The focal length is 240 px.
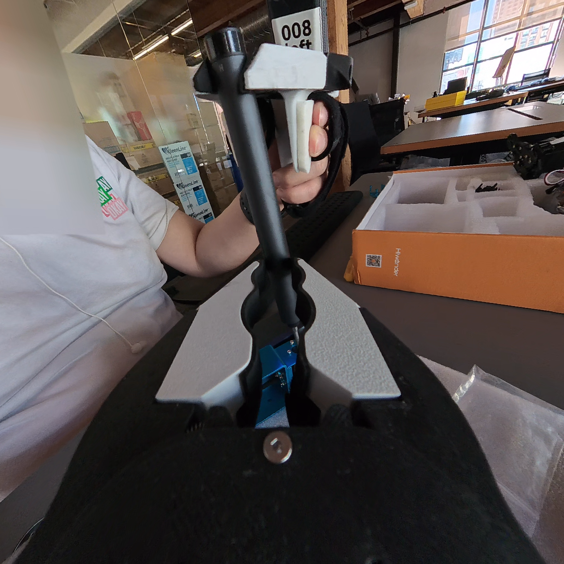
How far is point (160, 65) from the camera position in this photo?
2312 millimetres

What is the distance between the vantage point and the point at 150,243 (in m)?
0.394

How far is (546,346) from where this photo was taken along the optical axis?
8.56 inches

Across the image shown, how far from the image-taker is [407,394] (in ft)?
0.211

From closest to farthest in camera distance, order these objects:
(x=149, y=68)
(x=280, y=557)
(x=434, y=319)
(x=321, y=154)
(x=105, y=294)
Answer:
(x=280, y=557) → (x=321, y=154) → (x=434, y=319) → (x=105, y=294) → (x=149, y=68)

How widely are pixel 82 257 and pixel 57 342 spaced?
0.103m

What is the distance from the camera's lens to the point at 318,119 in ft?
0.483

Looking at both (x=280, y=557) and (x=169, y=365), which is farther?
(x=169, y=365)

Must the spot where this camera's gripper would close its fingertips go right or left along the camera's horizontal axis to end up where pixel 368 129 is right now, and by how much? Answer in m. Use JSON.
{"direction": "right", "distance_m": 0.646}

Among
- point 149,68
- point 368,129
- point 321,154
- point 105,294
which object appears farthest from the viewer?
point 149,68

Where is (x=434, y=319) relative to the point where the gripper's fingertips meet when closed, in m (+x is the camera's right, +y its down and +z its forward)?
(0.174, 0.056, 0.115)

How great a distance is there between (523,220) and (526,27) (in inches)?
325.82

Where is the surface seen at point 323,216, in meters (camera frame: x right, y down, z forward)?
(0.098, -0.157, 0.564)

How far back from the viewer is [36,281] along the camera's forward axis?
254 mm

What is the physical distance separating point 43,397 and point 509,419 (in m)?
0.420

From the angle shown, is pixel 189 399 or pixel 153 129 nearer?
pixel 189 399

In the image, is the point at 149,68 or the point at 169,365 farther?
the point at 149,68

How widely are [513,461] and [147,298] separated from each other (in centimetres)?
42.4

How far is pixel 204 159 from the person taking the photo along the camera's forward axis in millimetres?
2837

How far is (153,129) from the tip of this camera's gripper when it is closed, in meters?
2.887

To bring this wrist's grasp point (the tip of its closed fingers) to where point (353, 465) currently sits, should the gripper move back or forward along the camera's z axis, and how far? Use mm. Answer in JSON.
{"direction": "back", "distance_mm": 106}

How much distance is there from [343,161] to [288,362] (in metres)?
2.647

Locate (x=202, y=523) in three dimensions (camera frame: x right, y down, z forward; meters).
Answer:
(-0.014, 0.041, 0.040)

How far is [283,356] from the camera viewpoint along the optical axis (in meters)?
0.195

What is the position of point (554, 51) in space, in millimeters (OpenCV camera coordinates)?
(5513, -4663, 4788)

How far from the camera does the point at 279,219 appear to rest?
0.132m

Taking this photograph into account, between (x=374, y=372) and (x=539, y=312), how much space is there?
0.304 metres
